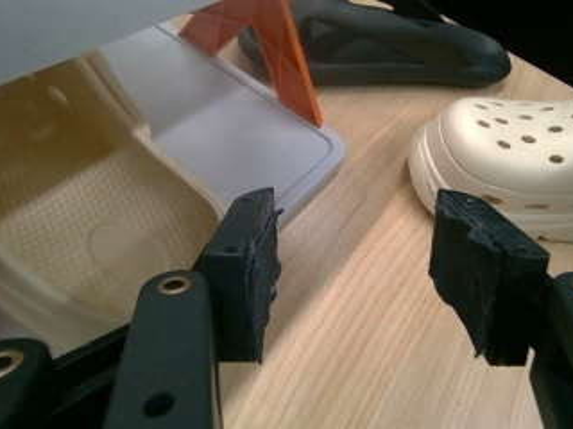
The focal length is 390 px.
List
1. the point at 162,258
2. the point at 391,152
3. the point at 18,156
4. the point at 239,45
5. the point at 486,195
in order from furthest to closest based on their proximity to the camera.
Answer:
the point at 239,45, the point at 391,152, the point at 486,195, the point at 18,156, the point at 162,258

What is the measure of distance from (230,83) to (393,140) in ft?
0.453

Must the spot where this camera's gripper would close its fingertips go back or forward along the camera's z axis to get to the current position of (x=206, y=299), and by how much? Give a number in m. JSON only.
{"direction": "back", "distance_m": 0.043}

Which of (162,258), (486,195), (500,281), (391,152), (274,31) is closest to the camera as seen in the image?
(500,281)

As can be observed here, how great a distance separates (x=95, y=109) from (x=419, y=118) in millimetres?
260

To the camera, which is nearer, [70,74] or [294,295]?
[70,74]

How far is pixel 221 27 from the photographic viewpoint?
0.293 m

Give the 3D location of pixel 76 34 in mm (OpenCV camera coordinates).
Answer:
(-34, -29, 66)

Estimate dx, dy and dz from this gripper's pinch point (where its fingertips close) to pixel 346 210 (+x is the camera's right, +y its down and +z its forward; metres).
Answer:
(0.023, -0.005, 0.155)

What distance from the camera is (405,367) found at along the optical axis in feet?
0.685

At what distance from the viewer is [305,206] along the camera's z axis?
0.856ft

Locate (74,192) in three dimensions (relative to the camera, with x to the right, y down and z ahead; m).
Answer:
(-0.099, -0.010, 0.190)

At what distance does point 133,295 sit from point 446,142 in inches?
7.96

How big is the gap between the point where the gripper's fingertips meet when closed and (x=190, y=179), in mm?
89

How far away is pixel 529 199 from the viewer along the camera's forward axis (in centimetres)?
23.9

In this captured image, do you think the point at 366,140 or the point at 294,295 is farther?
the point at 366,140

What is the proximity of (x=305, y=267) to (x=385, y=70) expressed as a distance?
0.208 metres

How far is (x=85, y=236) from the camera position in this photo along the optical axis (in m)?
0.177

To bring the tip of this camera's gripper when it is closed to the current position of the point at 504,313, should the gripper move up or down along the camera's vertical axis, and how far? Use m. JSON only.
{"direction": "down", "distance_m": 0.017}

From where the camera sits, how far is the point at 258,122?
28.4 centimetres

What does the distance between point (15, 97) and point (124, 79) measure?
8.8cm

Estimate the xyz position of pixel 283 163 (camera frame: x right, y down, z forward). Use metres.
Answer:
(-0.001, -0.035, 0.266)

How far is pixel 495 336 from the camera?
0.075 metres

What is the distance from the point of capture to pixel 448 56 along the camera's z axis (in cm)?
34.8

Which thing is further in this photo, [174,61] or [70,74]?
[174,61]

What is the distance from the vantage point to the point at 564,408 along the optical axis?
59 millimetres

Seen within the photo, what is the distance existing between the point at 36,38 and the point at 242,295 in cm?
5.3
